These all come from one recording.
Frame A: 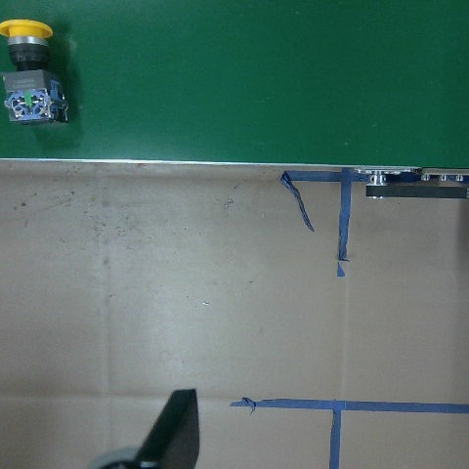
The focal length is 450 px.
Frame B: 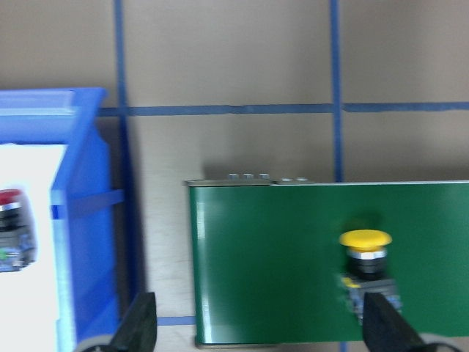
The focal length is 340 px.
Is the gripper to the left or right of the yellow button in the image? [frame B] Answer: Left
